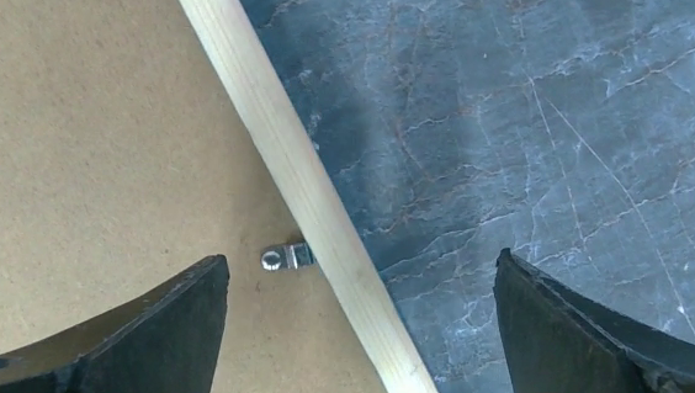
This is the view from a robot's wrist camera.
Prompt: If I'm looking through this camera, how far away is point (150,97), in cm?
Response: 16.6 cm.

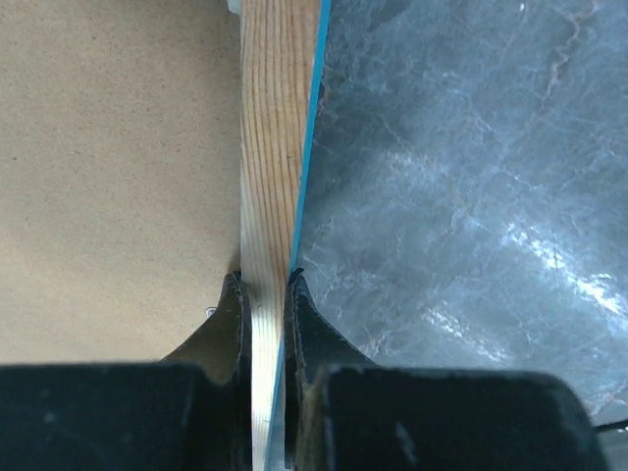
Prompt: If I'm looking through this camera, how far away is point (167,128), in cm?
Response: 13.1 cm.

